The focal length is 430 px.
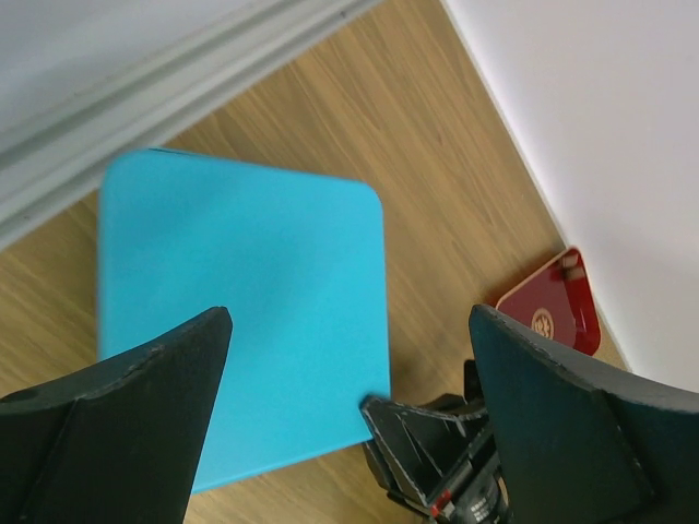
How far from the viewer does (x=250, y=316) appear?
0.257m

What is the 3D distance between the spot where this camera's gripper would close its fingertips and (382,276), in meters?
0.168

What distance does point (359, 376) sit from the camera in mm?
298

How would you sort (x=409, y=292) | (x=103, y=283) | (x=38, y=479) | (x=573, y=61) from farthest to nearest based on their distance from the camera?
(x=573, y=61) → (x=409, y=292) → (x=103, y=283) → (x=38, y=479)

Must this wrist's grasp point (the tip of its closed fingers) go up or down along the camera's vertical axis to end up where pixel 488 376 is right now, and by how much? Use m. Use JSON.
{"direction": "down", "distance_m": 0.018}

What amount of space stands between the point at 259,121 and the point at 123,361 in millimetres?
290

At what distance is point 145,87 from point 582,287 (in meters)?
0.603

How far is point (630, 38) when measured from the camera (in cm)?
43.7

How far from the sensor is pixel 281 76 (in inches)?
14.32

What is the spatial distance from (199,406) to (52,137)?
0.791 ft

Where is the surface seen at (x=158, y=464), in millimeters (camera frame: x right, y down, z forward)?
(-44, 47, 96)

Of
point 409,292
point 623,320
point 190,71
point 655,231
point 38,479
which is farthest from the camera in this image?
point 623,320

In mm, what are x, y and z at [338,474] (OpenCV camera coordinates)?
(-12, 188, 370)

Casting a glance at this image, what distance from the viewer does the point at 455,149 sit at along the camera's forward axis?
495mm

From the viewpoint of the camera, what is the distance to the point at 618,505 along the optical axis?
7.0cm

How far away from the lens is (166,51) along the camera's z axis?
31.4 centimetres

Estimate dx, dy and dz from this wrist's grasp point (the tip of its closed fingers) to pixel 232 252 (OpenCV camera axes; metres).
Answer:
(-0.070, -0.022, 0.105)

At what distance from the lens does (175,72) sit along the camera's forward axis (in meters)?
0.319

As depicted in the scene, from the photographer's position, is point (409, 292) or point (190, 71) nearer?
point (190, 71)

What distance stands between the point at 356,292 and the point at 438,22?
1.224 ft

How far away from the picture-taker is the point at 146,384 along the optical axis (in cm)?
9.0

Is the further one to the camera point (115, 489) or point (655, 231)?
point (655, 231)

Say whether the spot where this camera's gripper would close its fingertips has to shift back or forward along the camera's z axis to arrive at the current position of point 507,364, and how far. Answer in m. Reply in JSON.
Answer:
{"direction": "back", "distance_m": 0.035}

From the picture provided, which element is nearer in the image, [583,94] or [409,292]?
[409,292]

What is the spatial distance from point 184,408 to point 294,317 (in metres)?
0.163

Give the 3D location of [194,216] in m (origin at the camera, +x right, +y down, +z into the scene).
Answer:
(-0.091, -0.025, 0.246)

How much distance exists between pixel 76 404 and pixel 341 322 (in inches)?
8.98
